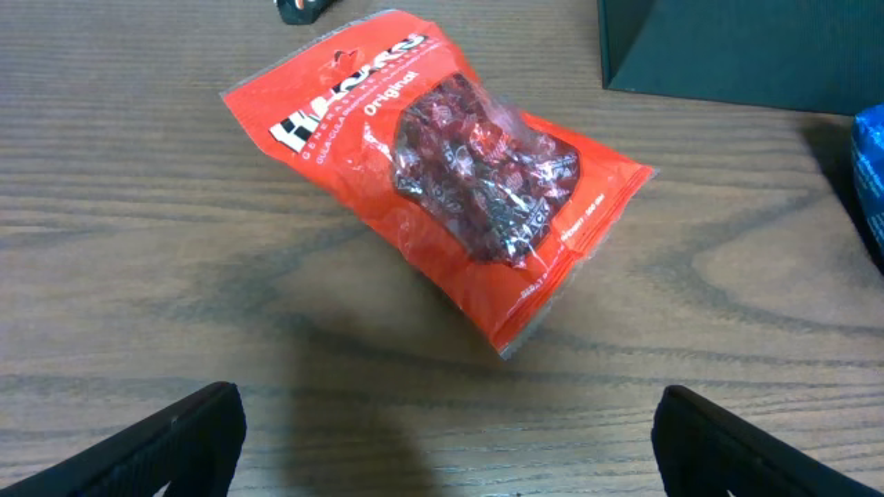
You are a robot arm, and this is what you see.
Looking at this photo, which direction (right or left) should the gripper shift to avoid the red snack packet?
Answer:
left
which way sideways does the blue Oreo pack need to go in the picture to line up with the gripper?
Answer:
left
As seen in this image, should the gripper go up or down to move toward the red snack packet?
Answer:
up
